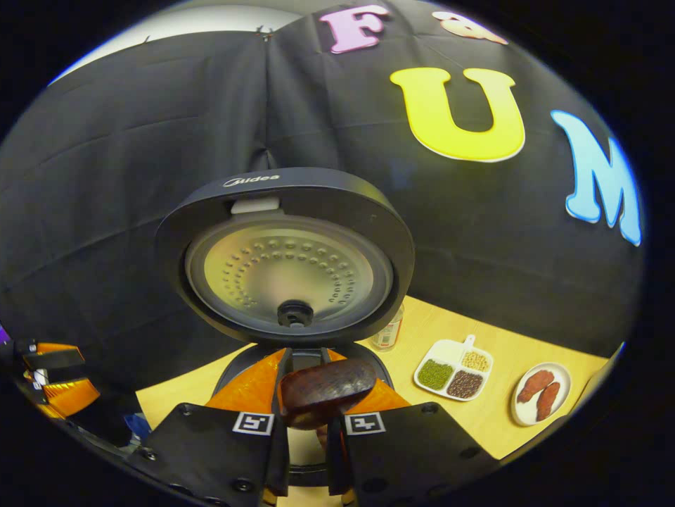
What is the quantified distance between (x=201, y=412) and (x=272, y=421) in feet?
0.09

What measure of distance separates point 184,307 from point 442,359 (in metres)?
0.97

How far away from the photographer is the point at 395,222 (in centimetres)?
14.9

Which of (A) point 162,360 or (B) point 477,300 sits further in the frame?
(A) point 162,360

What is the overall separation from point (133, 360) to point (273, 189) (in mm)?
1126

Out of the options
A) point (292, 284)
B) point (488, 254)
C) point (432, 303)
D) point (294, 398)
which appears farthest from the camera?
point (432, 303)

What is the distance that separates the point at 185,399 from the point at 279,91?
1.14 metres

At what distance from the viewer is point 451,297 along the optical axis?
0.57m

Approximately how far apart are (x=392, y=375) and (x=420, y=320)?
20.9 cm

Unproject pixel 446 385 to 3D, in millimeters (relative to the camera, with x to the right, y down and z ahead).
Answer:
(231, 290, 335)

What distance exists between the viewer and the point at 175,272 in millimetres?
162

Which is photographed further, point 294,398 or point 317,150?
point 317,150

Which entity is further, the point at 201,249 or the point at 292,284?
the point at 292,284

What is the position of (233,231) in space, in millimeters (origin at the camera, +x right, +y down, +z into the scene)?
(-78, -20, 157)

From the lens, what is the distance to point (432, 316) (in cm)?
56.4

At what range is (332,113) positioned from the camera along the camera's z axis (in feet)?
1.97

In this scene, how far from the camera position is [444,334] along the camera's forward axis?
492 mm

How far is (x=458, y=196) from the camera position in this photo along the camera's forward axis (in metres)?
0.48

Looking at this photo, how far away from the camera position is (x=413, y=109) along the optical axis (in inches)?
17.71

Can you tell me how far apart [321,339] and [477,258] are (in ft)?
1.51

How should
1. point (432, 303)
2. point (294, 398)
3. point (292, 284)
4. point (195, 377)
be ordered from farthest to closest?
point (432, 303), point (195, 377), point (292, 284), point (294, 398)

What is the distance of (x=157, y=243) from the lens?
0.14 m

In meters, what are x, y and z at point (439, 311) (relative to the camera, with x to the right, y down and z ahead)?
(0.297, 0.183, 0.581)
